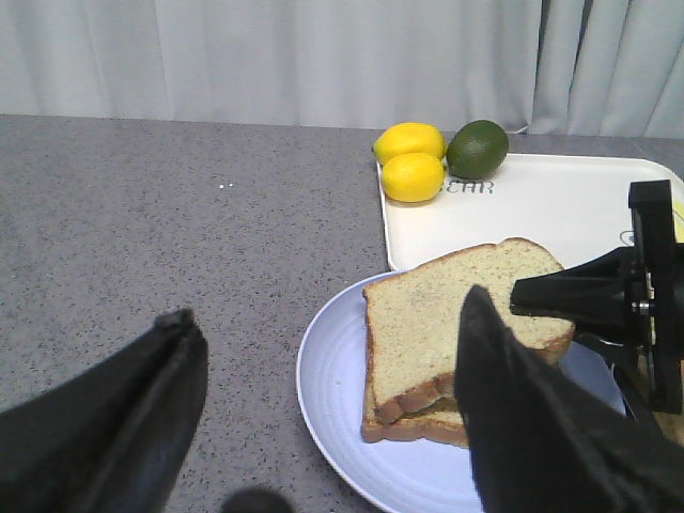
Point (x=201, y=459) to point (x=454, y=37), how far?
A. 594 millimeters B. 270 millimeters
A.
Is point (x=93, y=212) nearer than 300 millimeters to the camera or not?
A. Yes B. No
B.
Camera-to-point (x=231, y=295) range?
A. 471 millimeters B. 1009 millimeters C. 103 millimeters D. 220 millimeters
A.
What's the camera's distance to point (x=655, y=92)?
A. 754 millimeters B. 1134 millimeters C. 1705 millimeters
A.
